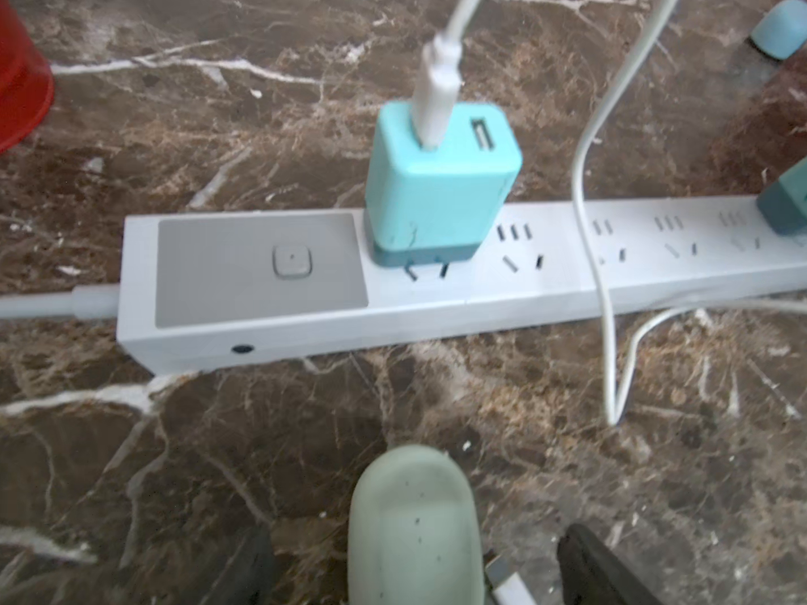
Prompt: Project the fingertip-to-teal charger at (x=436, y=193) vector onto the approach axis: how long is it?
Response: approximately 2.0 inches

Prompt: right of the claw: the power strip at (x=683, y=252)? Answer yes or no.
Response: yes

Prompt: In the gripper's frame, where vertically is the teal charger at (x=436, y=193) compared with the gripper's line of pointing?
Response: up 2.8 inches

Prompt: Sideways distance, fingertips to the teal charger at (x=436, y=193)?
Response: right 0.3 inches

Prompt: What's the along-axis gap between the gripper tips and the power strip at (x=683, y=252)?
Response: approximately 4.3 inches

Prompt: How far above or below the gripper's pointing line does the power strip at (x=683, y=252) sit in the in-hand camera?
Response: up 1.5 inches

